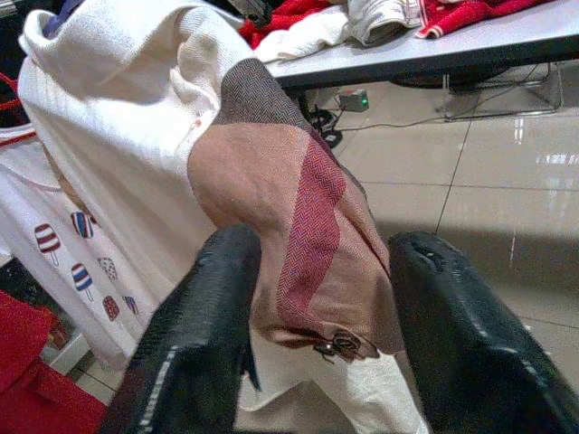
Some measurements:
How far is the point at (442, 50) from where the picture was taken? (in cm) Answer in JSON.
Answer: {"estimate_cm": 44.6}
How far is the point at (411, 23) from where the picture was taken? (in cm) Answer in JSON.
Answer: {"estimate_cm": 52.8}
How far is the point at (301, 221) from where the picture was taken? (in cm) Answer in JSON.
Answer: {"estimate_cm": 11.4}
